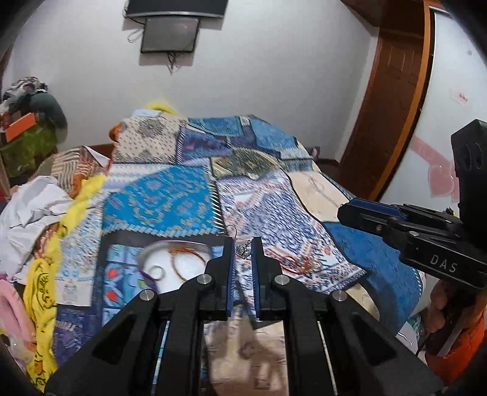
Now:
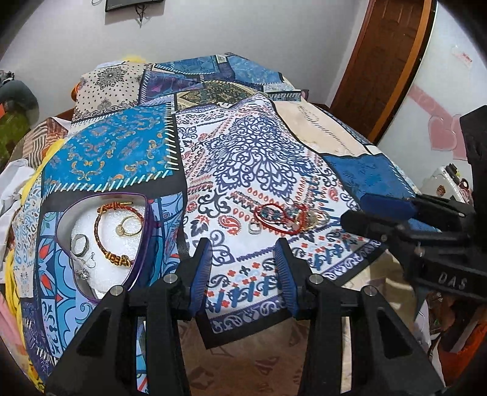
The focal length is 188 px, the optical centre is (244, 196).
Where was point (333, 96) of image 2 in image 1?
[343, 148]
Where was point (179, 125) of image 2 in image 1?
[220, 193]
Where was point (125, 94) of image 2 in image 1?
[164, 148]
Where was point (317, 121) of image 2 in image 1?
[323, 190]
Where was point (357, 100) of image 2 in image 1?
[364, 155]
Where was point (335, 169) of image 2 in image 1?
[331, 233]
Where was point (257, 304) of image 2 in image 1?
hidden
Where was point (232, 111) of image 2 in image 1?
[260, 185]
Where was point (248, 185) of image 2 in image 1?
[274, 244]
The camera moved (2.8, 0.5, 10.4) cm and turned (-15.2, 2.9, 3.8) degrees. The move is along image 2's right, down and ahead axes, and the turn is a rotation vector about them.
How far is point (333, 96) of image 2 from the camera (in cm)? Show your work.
Match in image 1: (343, 148)
Lens distortion: too large to triangulate
Depth by eye ≈ 183.0 cm
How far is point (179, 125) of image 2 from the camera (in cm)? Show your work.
Match in image 1: (220, 193)
Lens distortion: too large to triangulate
Depth by eye ≈ 25.3 cm
